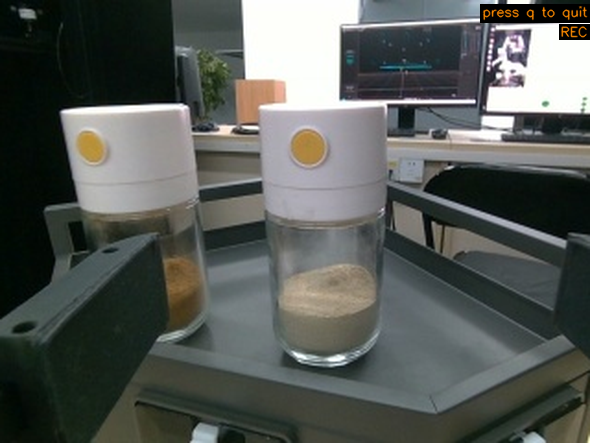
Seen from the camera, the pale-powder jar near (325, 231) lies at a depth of 19 centimeters.
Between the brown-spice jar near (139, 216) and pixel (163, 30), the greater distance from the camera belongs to pixel (163, 30).
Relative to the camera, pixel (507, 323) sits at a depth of 26 centimeters.
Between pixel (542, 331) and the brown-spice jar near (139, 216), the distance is 25 centimeters.
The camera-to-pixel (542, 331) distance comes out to 24 centimeters.
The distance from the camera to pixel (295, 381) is 16 centimeters.
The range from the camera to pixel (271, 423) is 17 centimeters.
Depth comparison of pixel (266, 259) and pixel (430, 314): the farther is pixel (266, 259).
